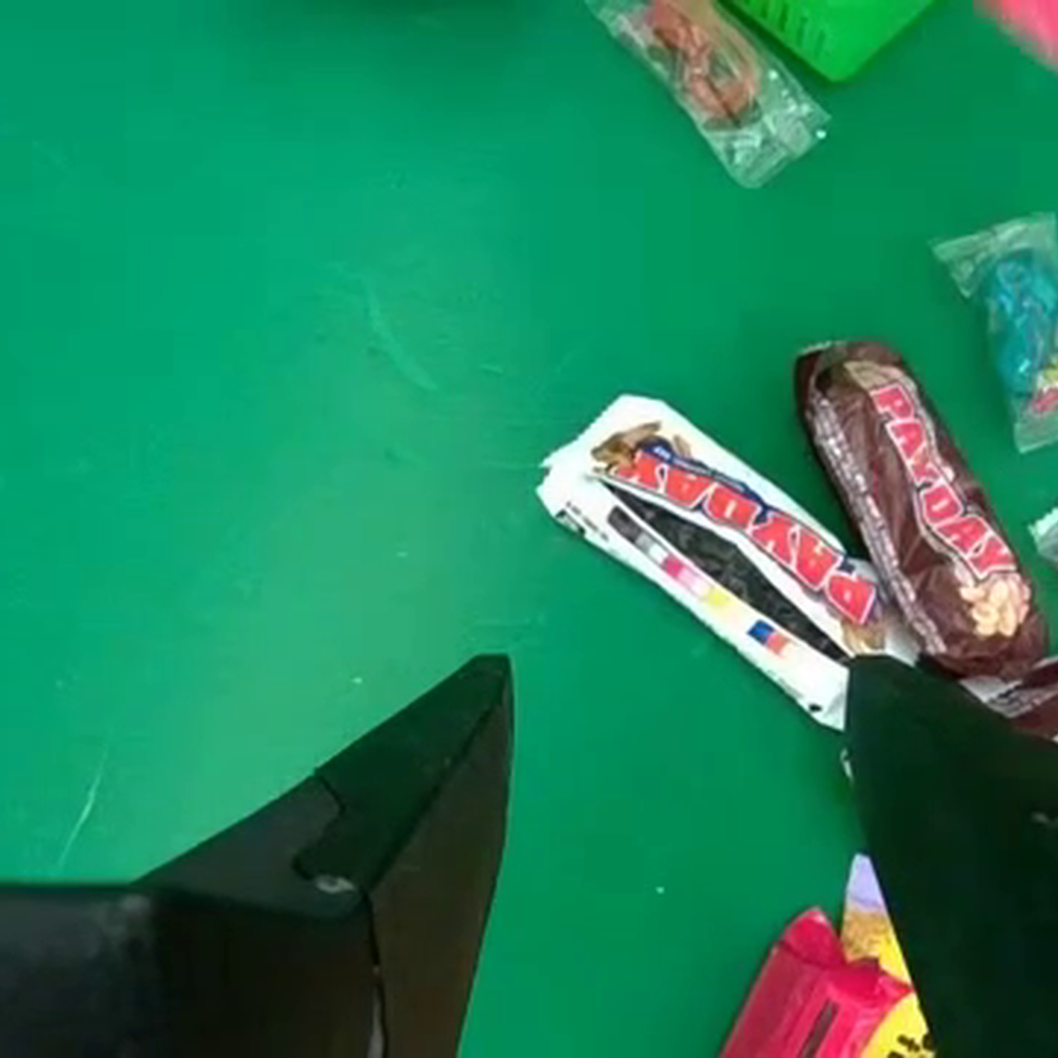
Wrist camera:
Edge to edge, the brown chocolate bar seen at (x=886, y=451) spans 3.3 centimetres.
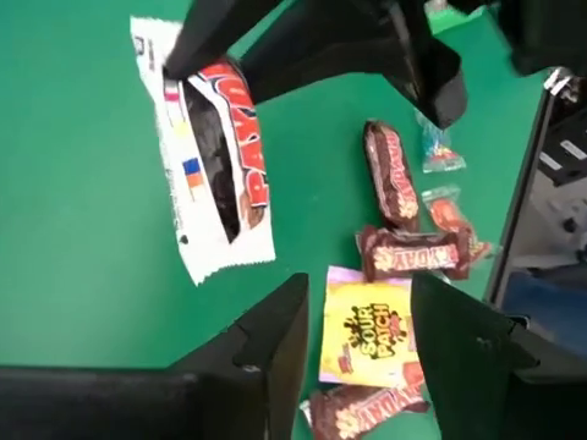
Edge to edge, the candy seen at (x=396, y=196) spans 3.1 centimetres.
